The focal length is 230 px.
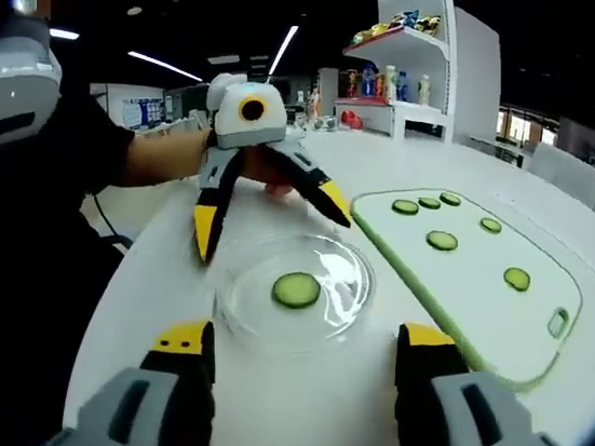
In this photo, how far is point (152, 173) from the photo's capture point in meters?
0.331

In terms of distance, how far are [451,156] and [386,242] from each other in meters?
0.654

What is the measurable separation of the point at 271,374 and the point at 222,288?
0.259 ft

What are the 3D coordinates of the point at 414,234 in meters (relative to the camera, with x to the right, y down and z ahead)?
(0.116, 0.012, 0.206)

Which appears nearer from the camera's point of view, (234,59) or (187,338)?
(187,338)

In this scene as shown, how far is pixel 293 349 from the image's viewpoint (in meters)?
0.118

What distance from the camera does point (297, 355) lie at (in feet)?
0.374

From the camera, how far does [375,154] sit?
543mm

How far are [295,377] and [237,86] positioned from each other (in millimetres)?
249

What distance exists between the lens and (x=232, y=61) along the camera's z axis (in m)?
5.101

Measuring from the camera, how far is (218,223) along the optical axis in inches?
7.70

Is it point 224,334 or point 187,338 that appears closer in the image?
point 187,338

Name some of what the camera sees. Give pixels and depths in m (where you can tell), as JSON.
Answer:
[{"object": "green-rimmed white cutting board", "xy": [485, 313], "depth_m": 0.111}, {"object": "clear round petri dish", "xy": [293, 294]}]

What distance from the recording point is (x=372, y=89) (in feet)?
3.420

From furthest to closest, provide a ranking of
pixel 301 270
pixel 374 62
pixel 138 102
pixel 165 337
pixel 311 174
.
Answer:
pixel 138 102
pixel 374 62
pixel 311 174
pixel 301 270
pixel 165 337

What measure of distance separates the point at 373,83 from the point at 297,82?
5.939 m

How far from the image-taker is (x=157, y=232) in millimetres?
234

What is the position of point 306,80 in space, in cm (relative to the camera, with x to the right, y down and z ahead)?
(23.7, -425.9, 585.8)
